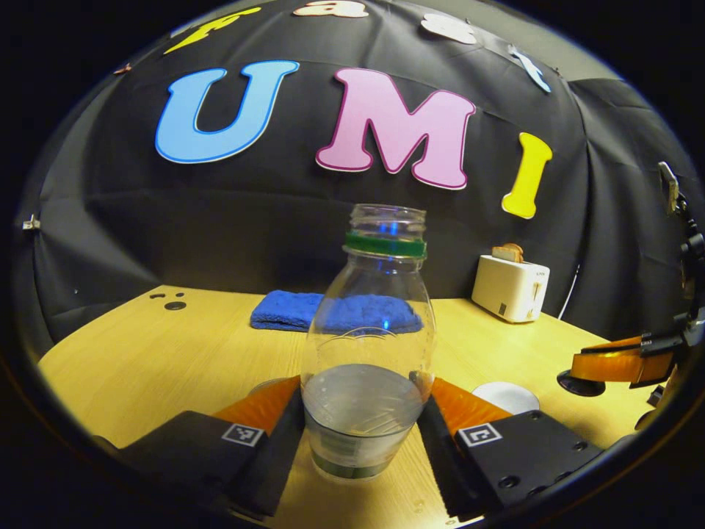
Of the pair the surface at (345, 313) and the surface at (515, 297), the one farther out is the surface at (515, 297).
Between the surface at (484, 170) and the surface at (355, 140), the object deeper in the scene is the surface at (484, 170).
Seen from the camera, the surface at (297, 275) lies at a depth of 533 millimeters.
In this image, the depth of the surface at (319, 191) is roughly 468 millimeters.
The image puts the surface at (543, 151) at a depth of 486 millimeters.
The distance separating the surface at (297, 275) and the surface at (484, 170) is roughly 565 millimeters.
